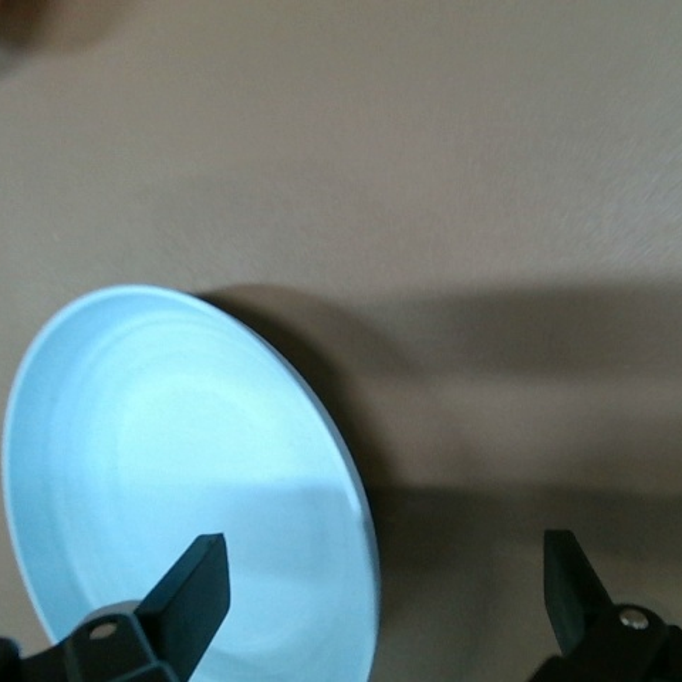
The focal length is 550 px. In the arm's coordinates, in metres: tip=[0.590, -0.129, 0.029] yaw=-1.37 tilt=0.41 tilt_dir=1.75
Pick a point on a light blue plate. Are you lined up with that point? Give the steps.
Light blue plate: at (185, 476)
Where the gripper would land: (433, 497)
Offset right in the picture ≈ -0.117 m
Offset up in the picture ≈ -0.007 m (measured parallel to the ground, though from here the point appears above the landing spot)
Picture right, in the arm's axes = (cos(yaw), sin(yaw)) = (cos(-1.37), sin(-1.37)) = (0.199, -0.980)
Picture up, in the arm's axes = (-sin(yaw), cos(yaw)) = (0.980, 0.199)
Move = offset right · picture right + offset up · picture up = -0.117 · (0.199, -0.980) + (-0.007) · (0.980, 0.199) = (-0.030, 0.113) m
Goal = tip + move = (0.590, -0.129) + (-0.030, 0.113) = (0.560, -0.016) m
Distance to move = √((-0.030)² + 0.113²) = 0.117 m
Lined up (within 0.02 m)? 0.117 ≥ 0.02, so no
